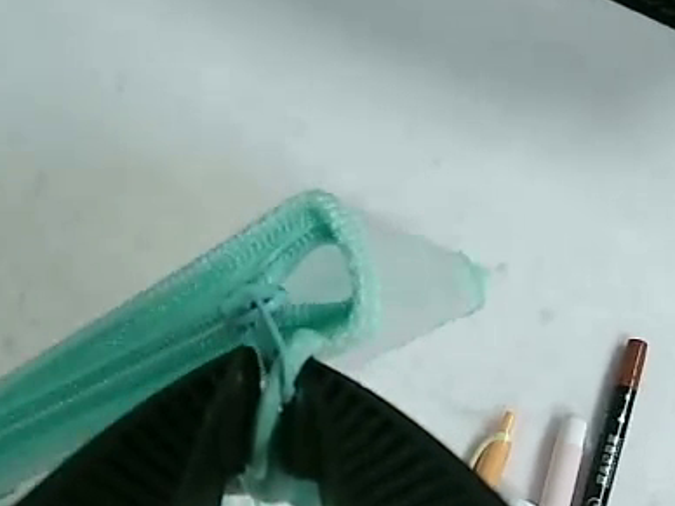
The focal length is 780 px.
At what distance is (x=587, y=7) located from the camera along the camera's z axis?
0.45m

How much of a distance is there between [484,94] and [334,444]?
33.8cm

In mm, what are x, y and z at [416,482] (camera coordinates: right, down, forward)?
(10, 30, 103)

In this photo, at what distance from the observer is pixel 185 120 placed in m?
0.39

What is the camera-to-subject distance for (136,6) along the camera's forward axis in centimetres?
41.3

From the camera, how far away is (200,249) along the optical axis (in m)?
0.37

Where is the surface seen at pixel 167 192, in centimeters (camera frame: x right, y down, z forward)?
(-8.3, -3.0, 37.9)

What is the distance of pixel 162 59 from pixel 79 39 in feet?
0.14

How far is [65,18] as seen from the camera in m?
0.40

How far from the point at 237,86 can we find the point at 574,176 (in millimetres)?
181

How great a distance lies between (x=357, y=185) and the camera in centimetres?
39.4

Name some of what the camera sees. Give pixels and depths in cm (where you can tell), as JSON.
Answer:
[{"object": "pouch", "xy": [131, 350]}, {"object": "white pen", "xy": [562, 458], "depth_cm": 36.4}, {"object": "red-brown pen", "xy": [602, 446], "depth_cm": 36.8}]

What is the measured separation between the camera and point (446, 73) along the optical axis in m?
0.42

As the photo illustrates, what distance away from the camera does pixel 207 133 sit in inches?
15.49
